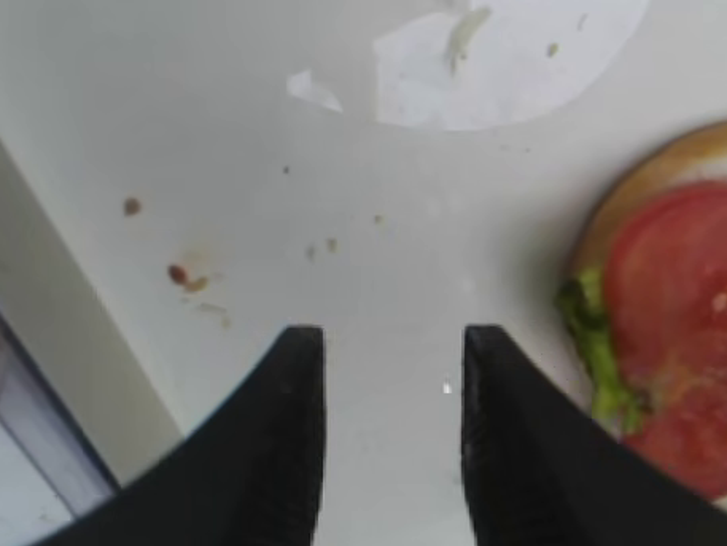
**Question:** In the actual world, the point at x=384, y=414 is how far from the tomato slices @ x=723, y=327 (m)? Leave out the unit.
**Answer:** 0.090

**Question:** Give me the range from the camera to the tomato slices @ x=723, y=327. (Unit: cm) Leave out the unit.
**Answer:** 18.2

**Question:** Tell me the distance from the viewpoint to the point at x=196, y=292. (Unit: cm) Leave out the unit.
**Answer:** 19.0

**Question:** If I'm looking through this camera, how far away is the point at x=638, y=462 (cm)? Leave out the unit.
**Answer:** 8.0

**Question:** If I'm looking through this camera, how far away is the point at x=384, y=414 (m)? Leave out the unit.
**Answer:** 0.219

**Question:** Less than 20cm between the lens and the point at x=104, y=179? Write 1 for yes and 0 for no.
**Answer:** 1

